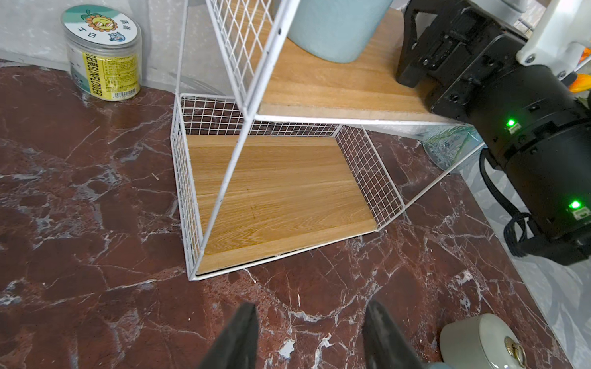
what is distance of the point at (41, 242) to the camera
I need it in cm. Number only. 28.4
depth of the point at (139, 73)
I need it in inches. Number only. 15.6
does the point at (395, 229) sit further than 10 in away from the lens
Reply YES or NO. YES.
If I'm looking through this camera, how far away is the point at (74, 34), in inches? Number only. 12.5
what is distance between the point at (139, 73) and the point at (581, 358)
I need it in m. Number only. 0.971
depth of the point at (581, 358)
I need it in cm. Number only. 54.8
